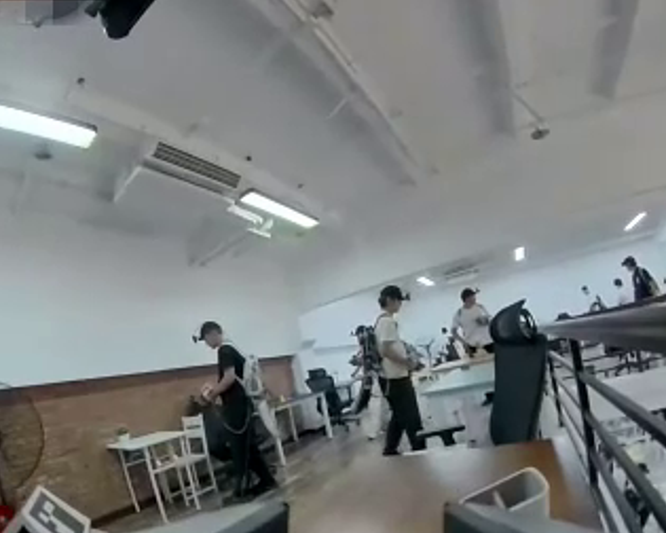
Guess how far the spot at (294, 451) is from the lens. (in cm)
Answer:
About 370.4 cm.
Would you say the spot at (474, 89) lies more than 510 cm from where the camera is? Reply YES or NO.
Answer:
NO.
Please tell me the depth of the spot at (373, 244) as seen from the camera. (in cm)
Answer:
Its depth is about 470.3 cm.
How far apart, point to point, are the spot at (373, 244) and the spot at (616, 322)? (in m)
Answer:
Best guess: 4.239 m.
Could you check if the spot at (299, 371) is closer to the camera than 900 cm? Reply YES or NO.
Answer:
YES.
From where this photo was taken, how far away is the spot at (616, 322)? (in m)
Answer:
0.485 m.
